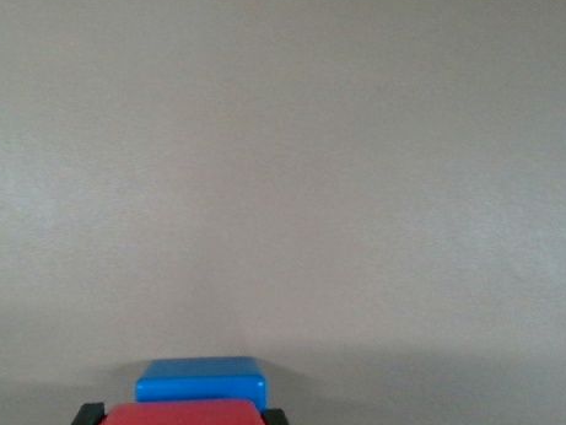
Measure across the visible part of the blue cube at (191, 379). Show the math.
True size ≈ 5.0 cm
Edge pixels: (141, 375), (266, 385)
Size in pixels = sqrt((266 - 141)^2 + (385 - 375)^2) = 125 px
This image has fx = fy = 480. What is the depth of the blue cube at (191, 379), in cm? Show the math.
Depth = focal length * true size / size in pixels = 480 * 5.0 / 125 = 19.2 cm
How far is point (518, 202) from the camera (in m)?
0.233
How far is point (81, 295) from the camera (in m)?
0.230
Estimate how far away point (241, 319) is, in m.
0.230
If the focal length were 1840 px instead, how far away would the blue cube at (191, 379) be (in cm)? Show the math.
Depth = focal length * true size / size in pixels = 1840 * 5.0 / 125 = 73.6 cm
